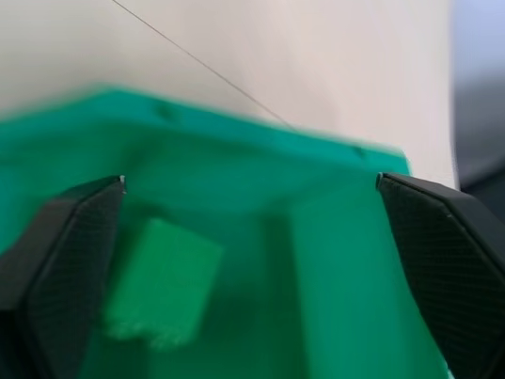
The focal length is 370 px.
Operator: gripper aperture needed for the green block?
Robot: around 4.2 centimeters
